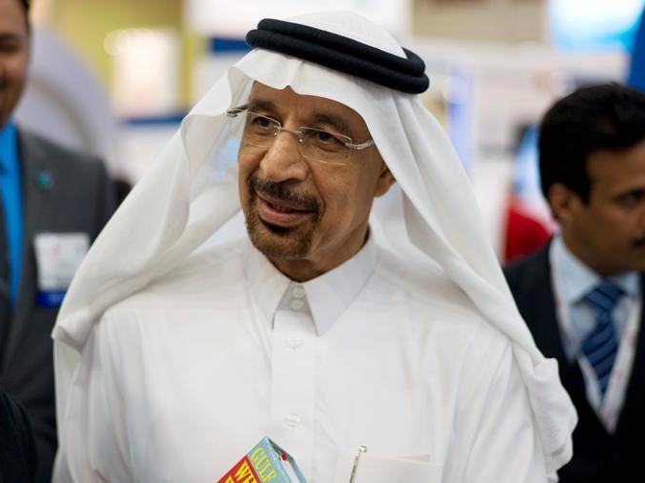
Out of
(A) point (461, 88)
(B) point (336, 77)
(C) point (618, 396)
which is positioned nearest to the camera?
(B) point (336, 77)

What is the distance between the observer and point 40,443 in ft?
17.8

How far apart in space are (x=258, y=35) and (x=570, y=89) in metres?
10.1

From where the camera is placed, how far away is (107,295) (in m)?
4.76

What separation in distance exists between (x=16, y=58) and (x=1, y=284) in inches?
28.3

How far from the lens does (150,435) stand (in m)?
4.47

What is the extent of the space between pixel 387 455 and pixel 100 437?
72 cm

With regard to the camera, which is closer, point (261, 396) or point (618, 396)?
point (261, 396)

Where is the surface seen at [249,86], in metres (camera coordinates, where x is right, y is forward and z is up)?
(-0.17, 4.81, 0.37)

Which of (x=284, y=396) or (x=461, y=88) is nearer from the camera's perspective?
(x=284, y=396)

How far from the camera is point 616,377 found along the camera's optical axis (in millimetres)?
5938

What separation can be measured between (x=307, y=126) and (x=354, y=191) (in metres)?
0.21

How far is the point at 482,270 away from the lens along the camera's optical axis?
467 centimetres

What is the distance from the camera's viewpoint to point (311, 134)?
14.8 feet

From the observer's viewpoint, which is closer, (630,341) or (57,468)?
(57,468)

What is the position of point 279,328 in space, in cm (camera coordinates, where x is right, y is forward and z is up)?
(-10, 460, -20)

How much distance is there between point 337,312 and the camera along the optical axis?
15.5ft

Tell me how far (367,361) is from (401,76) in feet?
2.19

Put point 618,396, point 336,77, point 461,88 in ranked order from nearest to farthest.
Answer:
point 336,77, point 618,396, point 461,88

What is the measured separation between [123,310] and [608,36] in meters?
13.0

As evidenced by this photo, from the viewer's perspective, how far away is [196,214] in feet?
16.1

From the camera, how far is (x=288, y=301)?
15.5 feet

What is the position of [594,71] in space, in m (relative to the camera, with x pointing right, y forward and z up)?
(1.96, 14.48, 1.22)
